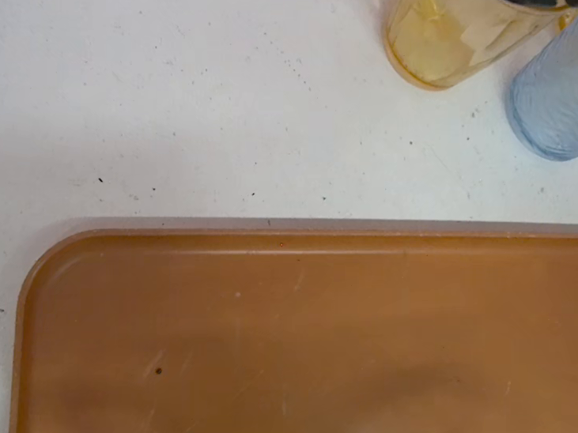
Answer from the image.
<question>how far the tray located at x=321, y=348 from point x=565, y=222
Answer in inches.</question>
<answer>7.4 in.</answer>
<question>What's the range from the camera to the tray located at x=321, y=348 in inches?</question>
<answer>10.7 in.</answer>
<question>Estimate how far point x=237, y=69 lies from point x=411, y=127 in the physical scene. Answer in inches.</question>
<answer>4.4 in.</answer>
